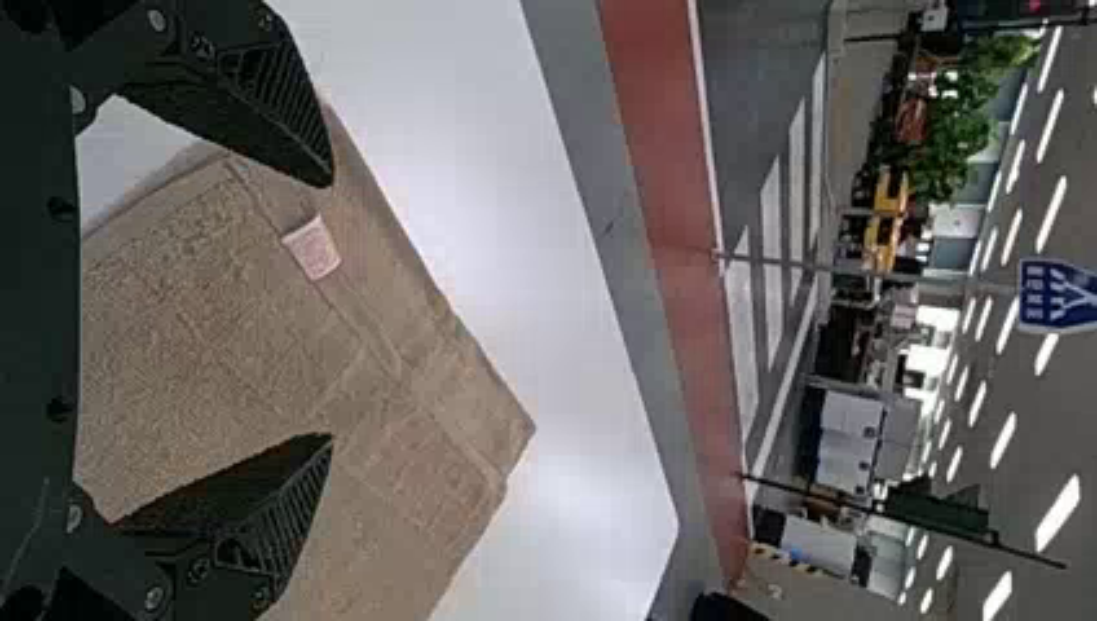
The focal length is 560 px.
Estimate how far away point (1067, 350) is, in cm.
523.9
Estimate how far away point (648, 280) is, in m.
2.707
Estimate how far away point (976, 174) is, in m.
8.000
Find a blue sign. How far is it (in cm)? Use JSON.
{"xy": [1056, 288], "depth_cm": 251.2}
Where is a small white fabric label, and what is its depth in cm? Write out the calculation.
Location: (309, 241)
Edge pixels: (301, 228), (329, 272)
Size in pixels = √((329 − 301)² + (272 − 228)²) = 52 px
Real size ≈ 2.6 cm
Depth = focal length × real size ÷ size in pixels = 560 × 2.6 ÷ 52 = 28.0 cm
